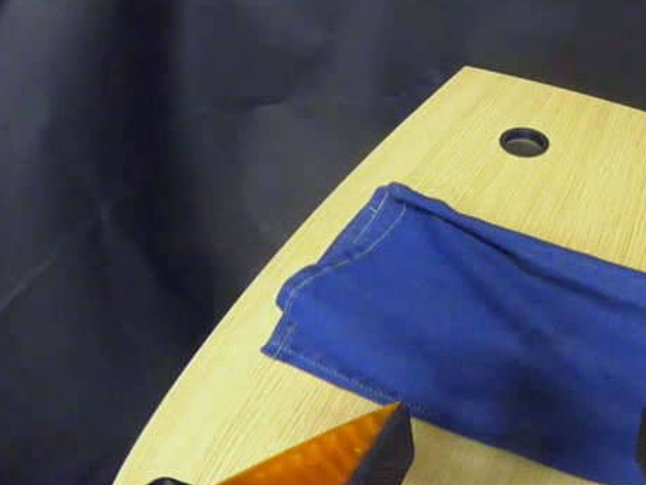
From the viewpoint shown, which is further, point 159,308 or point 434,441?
point 159,308

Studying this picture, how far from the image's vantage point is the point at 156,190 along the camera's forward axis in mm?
602

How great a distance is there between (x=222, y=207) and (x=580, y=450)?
559mm

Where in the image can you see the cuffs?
[338, 279]

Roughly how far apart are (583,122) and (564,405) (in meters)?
0.310

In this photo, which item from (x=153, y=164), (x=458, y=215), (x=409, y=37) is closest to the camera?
(x=458, y=215)

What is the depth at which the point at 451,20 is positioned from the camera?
389 mm

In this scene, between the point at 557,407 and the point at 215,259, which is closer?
the point at 557,407

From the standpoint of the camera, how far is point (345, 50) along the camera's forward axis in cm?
46.1

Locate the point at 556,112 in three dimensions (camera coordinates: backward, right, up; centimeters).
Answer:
(-37.8, 21.7, 14.7)

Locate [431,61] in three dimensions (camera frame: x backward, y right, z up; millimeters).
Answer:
(-438, 101, 218)

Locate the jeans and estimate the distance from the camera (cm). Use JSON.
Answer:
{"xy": [615, 348], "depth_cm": 21.5}

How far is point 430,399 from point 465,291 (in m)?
0.080

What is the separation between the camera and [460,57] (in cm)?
42.0

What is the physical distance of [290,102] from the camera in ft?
1.724

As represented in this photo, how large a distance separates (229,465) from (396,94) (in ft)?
1.439

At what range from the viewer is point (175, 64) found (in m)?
0.502

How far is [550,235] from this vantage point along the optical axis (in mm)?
284

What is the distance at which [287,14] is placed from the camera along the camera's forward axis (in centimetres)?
44.3
